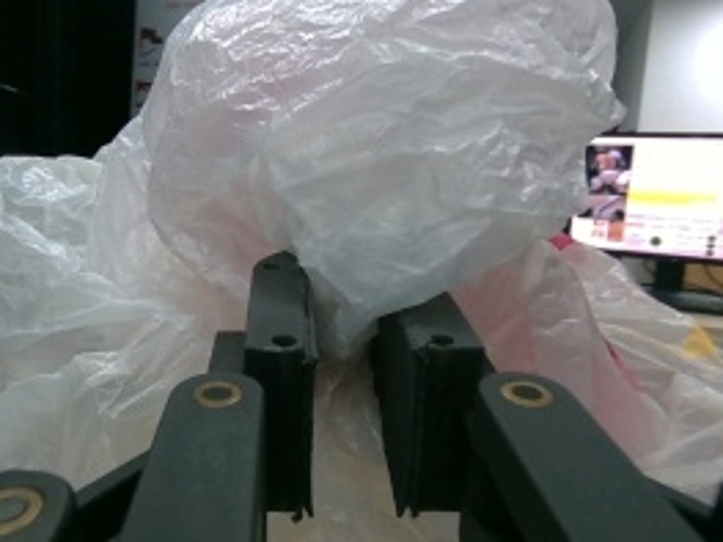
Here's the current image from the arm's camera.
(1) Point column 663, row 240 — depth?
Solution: about 173.5 cm
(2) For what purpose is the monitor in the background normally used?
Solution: Displaying visual output from a computer.
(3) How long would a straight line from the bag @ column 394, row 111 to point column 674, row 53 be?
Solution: about 325.5 cm
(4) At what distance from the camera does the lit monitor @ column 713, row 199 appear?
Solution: about 167.8 cm
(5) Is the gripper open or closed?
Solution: Partly open.
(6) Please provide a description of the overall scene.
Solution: Crumpled, translucent plastic fills much of the view, with a bunched portion at the dark jaws of a gripper. Some pink or red colouring is visible at the right. In the background, a screen stands on the right in front of a pale surface, while the upper left is dark.
